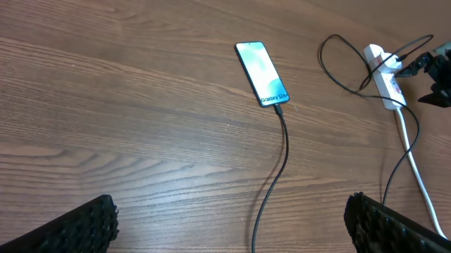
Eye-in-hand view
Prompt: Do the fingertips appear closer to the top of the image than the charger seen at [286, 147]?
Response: No.

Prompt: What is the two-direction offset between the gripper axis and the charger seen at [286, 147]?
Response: Right 11.8 cm, then down 16.0 cm.

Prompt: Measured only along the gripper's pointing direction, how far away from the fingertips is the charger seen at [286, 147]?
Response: 31.4 cm.

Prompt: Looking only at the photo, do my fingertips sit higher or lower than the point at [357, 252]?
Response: Higher.

